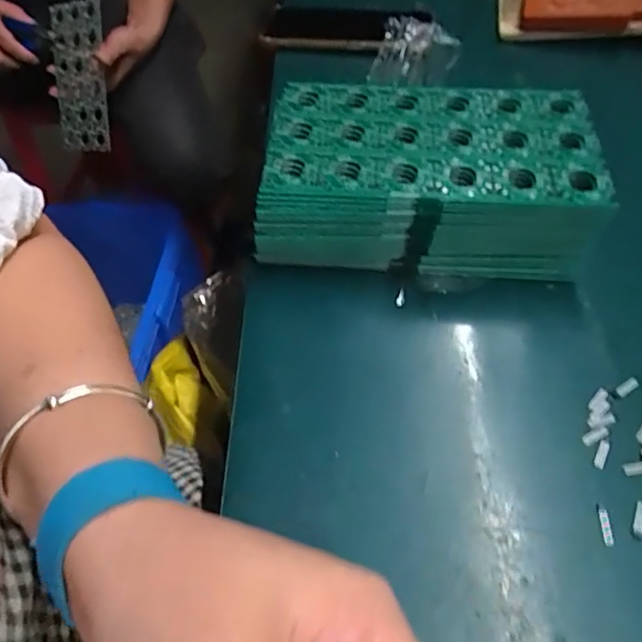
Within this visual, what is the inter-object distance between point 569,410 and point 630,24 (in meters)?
0.44

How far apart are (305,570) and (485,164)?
0.893 ft

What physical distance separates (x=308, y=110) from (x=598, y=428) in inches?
10.54

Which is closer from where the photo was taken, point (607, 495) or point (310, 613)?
point (310, 613)

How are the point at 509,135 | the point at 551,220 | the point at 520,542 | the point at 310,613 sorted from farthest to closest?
1. the point at 509,135
2. the point at 551,220
3. the point at 520,542
4. the point at 310,613

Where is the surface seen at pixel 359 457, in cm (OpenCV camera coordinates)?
(2.0, 7.1, 29.3)

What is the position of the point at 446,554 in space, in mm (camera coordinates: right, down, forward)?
(58, 107, 257)

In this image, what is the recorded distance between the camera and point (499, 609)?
0.791 feet

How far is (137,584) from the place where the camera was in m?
0.15

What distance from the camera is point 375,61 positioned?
0.54m

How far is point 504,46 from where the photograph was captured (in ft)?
1.88

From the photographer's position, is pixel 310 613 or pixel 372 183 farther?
pixel 372 183

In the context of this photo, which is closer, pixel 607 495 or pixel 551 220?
pixel 607 495

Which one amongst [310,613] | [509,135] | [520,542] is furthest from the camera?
[509,135]

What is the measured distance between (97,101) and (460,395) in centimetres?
75.4

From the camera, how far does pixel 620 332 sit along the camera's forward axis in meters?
0.33

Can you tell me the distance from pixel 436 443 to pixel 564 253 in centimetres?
14.7

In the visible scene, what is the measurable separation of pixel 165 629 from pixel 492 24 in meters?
0.66

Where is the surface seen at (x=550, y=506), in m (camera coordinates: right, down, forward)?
(0.110, 0.089, 0.268)

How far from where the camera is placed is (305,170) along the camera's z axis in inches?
13.38

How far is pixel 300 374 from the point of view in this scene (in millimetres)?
324

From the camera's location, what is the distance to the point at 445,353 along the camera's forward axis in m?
0.32

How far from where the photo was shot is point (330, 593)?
150 millimetres
